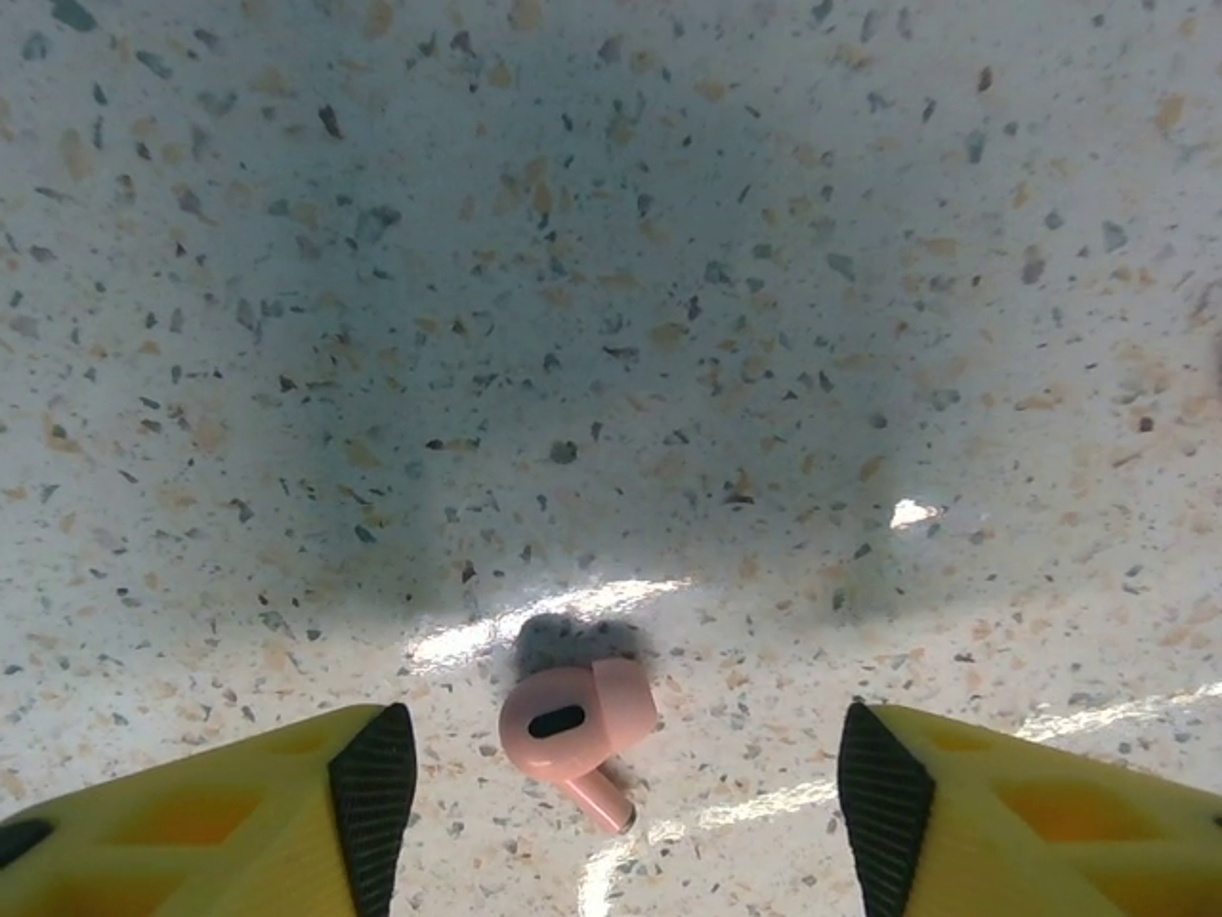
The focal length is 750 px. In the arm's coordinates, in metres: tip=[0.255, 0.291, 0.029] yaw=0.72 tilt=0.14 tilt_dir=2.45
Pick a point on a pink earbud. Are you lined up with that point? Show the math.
Pink earbud: at (566, 717)
Where the gripper would land: (625, 692)
Error right in the image ≈ -0.008 m
Error up in the image ≈ -0.001 m
Image right, in the arm's axes = (cos(yaw), sin(yaw)) = (cos(0.72), sin(0.72)) = (0.752, 0.659)
Image up, in the arm's axes = (-sin(yaw), cos(yaw)) = (-0.659, 0.752)
Move = error right × image right + error up × image up = -0.008 × (0.752, 0.659) + (-0.001) × (-0.659, 0.752) = (-0.005, -0.006) m
Target = tip + move = (0.255, 0.291) + (-0.005, -0.006) = (0.250, 0.285) m
Distance to move = √((-0.005)² + (-0.006)²) = 0.008 m
Lined up (within 0.02 m)? 0.008 < 0.02, so yes
